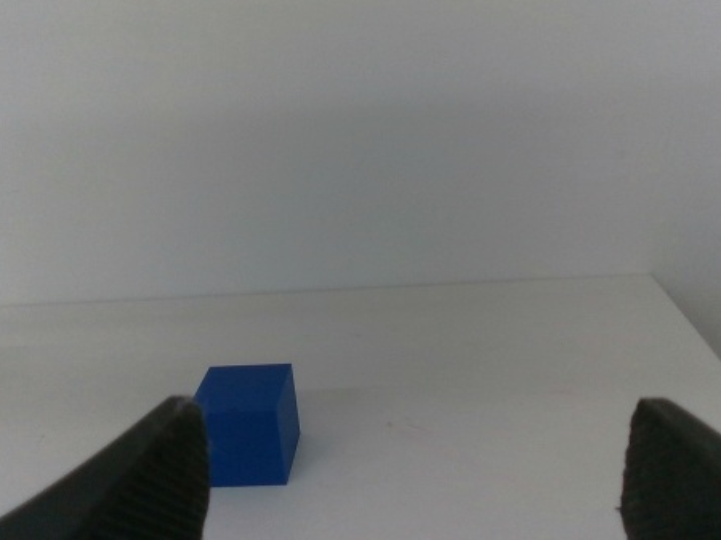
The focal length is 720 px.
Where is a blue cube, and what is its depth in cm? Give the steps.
Position in the image: (249, 425)
Opposite edges: (244, 366), (252, 486)
Apparent size = √((252 − 244)² + (486 − 366)²) = 120 px
Actual size ≈ 6.8 cm
Distance from the camera = focal length × actual size / apparent size = 720 × 6.8 / 120 = 40.8 cm
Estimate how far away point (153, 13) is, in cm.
59.9
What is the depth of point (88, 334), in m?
0.624
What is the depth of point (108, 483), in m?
0.086
